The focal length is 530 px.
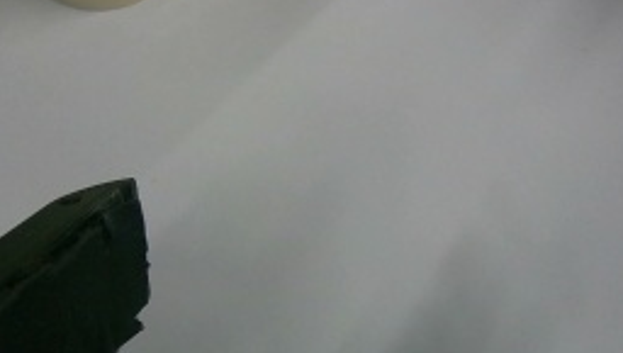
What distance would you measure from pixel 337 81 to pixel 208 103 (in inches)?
2.10

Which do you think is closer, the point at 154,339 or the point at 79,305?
the point at 79,305

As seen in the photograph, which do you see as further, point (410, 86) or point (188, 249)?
point (410, 86)

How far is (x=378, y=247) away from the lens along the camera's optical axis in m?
0.180

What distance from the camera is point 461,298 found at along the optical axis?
6.71 inches

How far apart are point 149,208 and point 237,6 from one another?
11.0 centimetres

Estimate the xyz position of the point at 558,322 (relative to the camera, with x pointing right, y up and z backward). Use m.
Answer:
(0.081, -0.048, -0.167)

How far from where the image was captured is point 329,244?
0.180m

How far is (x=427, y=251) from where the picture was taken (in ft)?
0.589

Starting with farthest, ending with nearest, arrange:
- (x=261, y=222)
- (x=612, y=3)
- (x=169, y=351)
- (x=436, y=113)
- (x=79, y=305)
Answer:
(x=612, y=3) → (x=436, y=113) → (x=261, y=222) → (x=169, y=351) → (x=79, y=305)

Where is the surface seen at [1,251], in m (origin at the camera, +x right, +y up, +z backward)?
(-0.039, -0.010, -0.069)

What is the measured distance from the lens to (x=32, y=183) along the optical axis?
0.189m

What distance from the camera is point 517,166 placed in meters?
0.201

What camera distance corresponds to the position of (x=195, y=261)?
17.5cm

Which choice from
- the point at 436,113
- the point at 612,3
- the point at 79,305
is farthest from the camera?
the point at 612,3

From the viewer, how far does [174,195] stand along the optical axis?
18.9 centimetres

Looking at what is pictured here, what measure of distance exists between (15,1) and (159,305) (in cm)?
16.1

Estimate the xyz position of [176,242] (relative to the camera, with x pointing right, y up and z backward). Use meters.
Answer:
(-0.044, -0.022, -0.179)

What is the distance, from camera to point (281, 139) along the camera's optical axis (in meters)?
0.204

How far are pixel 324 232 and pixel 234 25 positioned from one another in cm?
11.0

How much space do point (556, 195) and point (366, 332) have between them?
0.303ft

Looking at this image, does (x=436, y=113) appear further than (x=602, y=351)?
Yes

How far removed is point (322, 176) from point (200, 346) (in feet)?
0.237
